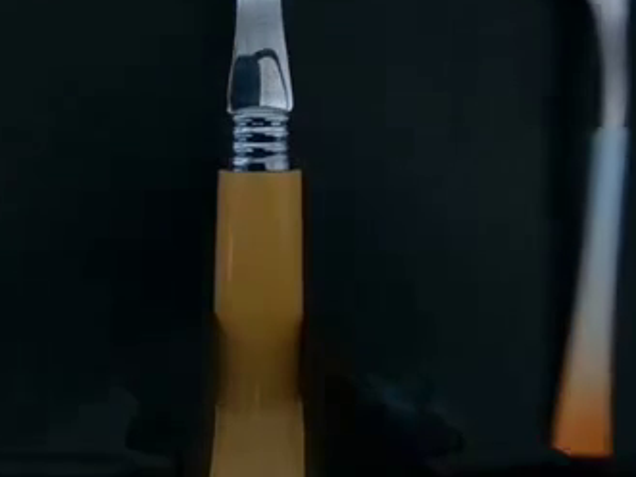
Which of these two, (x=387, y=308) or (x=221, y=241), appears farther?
(x=387, y=308)

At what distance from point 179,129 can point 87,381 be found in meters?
0.048

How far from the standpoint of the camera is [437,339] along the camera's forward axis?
121 millimetres

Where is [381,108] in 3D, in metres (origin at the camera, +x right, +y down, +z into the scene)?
(0.010, -0.022, 0.111)

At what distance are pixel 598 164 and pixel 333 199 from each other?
0.163 ft

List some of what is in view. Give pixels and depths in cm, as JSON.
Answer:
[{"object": "fork", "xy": [606, 189], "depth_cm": 12.4}, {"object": "spoon", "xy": [258, 170], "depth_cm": 9.8}]

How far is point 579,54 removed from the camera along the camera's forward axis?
0.120 metres

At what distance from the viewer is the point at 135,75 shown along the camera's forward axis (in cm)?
9.9

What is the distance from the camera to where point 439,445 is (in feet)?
0.212

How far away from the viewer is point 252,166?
0.097 m

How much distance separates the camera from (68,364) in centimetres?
10.5

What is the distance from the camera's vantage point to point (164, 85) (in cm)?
10.0

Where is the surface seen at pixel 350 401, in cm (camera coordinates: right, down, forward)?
(0.4, 2.0, 7.8)

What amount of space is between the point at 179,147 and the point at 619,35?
80 millimetres

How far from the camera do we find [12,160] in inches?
3.78

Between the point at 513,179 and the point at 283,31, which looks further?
the point at 513,179
